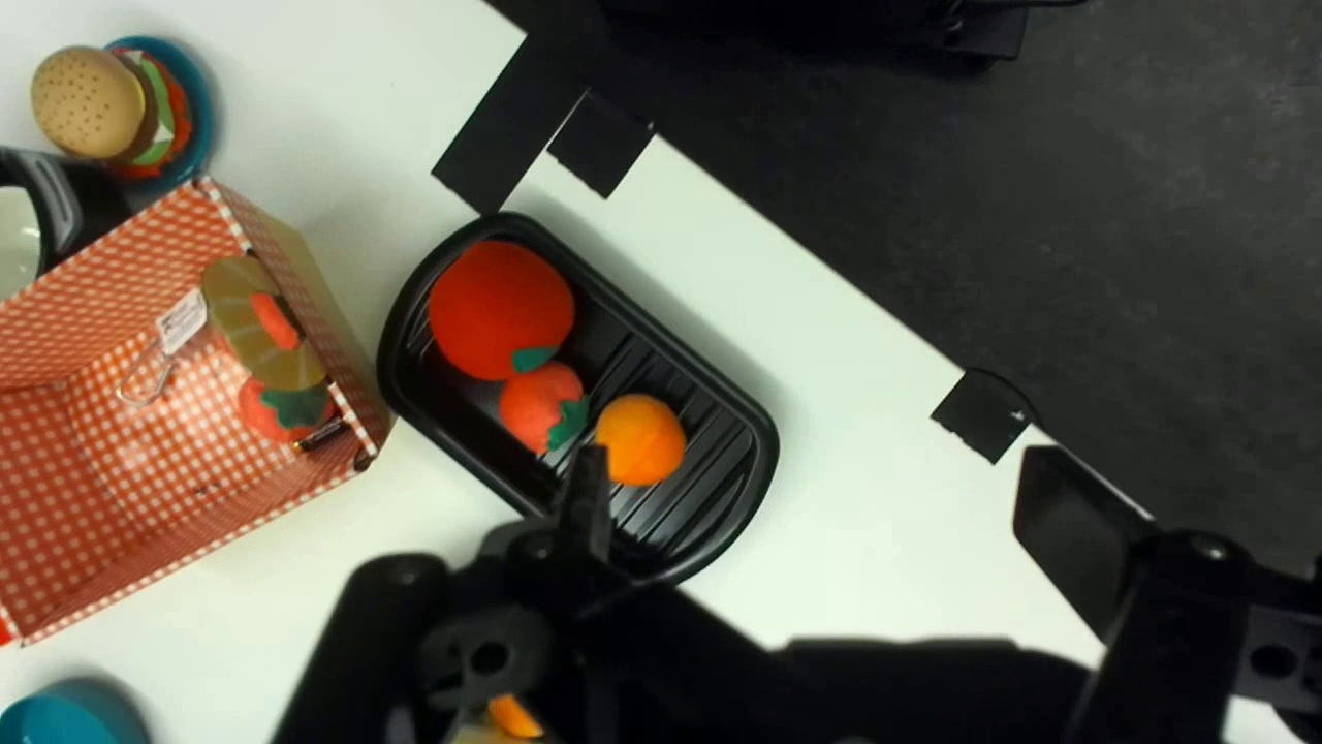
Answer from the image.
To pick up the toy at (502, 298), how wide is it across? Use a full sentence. The real width of the toy at (502, 298) is roughly 0.079 m.
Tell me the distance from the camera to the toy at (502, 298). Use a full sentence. The distance between the lens and the toy at (502, 298) is 0.418 m.
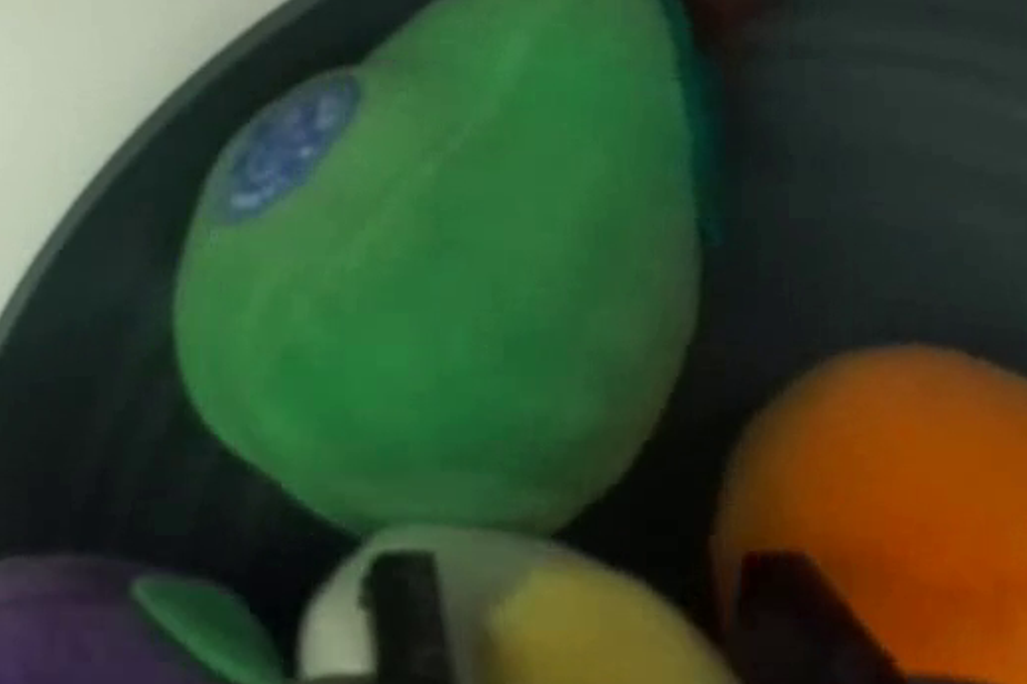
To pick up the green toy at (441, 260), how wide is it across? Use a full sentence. The real width of the green toy at (441, 260) is roughly 0.062 m.
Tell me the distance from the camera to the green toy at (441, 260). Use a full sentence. The distance between the lens and the green toy at (441, 260) is 0.163 m.
